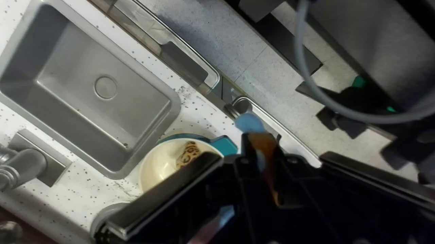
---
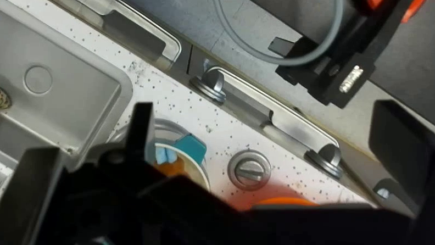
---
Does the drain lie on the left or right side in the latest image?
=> left
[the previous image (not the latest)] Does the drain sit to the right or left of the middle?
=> left
